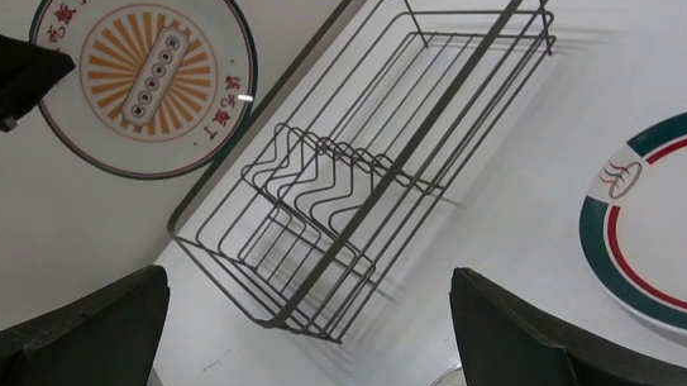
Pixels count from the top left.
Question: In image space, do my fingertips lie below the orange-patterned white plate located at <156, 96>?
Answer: yes

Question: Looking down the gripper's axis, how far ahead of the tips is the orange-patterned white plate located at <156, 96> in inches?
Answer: 11.7

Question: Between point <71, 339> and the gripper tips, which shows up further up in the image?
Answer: the gripper tips

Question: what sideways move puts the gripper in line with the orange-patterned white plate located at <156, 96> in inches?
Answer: 6.1 left

